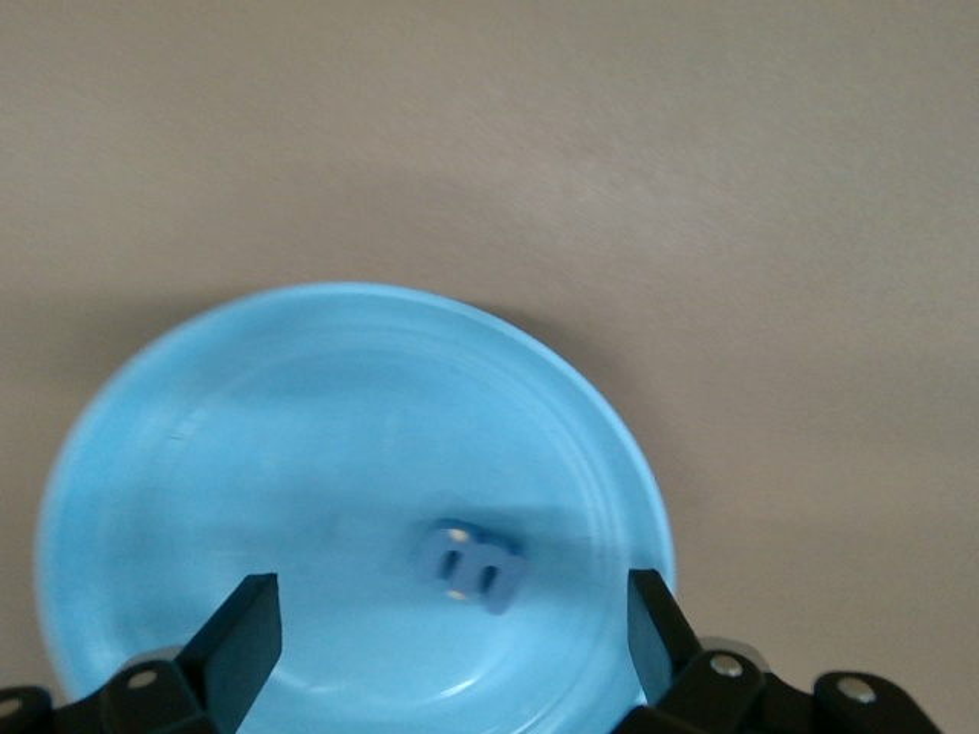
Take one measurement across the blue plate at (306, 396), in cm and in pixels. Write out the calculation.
Physical size ≈ 18.9 cm
Edges: (42, 509), (664, 509)
Apparent size = 664 - 42 = 622 px
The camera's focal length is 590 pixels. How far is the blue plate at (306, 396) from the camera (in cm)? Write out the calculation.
Depth = focal length × physical size / apparent size = 590 × 18.9 / 622 = 17.9 cm
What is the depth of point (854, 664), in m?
0.22
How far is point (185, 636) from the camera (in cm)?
20.3
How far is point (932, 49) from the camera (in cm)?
18.3
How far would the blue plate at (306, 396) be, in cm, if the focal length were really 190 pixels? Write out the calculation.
Depth = focal length × physical size / apparent size = 190 × 18.9 / 622 = 5.8 cm
